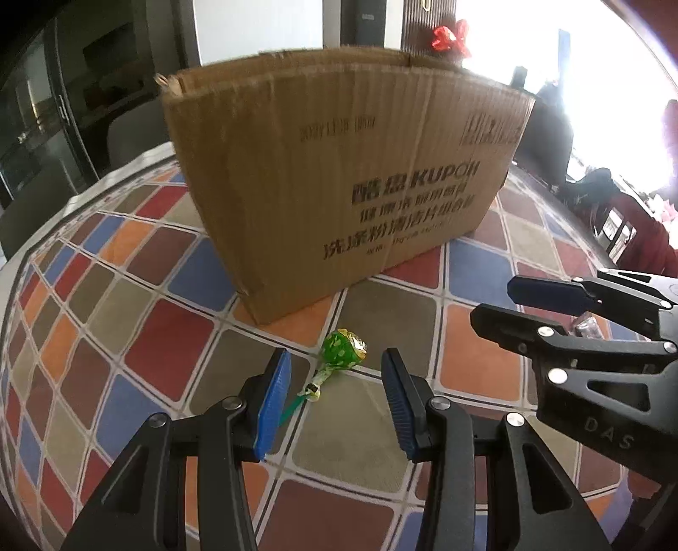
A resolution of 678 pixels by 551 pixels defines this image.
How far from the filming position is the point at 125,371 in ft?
0.487

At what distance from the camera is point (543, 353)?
0.228 ft

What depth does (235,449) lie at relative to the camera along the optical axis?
6.1 centimetres

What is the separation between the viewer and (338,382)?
15.4cm

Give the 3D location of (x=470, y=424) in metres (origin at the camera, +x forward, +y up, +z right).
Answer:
(0.063, -0.041, 0.040)

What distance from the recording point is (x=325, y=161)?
0.095 m

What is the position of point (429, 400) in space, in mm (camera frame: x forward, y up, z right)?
(77, -37, 31)

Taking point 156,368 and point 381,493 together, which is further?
point 156,368

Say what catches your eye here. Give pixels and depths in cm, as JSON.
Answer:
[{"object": "checkered tablecloth", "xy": [161, 352], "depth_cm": 16.1}]

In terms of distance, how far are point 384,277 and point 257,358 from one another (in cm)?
11.1

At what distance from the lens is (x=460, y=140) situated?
4.61 inches

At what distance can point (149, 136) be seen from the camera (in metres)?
0.386

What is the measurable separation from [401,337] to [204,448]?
0.143m

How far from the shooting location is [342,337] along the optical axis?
14.6 cm

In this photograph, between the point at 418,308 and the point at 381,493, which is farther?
the point at 418,308

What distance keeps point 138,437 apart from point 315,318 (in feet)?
0.452

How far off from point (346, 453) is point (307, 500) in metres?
0.038

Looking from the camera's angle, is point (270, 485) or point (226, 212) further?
point (270, 485)
